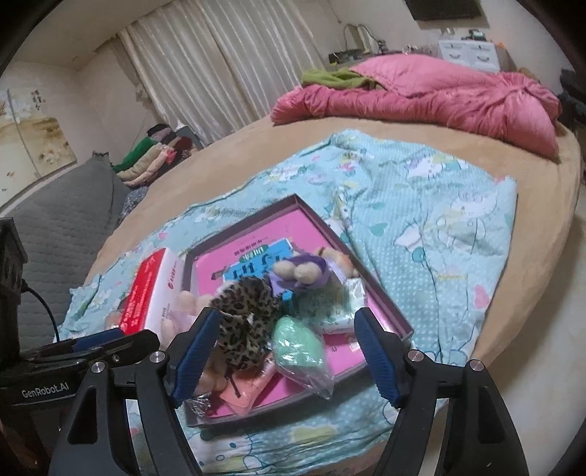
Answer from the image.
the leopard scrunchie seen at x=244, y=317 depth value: 18cm
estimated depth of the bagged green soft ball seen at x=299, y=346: 17cm
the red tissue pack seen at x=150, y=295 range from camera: 25cm
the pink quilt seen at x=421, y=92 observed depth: 44cm
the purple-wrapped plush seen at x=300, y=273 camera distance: 18cm
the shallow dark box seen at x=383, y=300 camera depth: 20cm
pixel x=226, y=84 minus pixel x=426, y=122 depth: 164cm
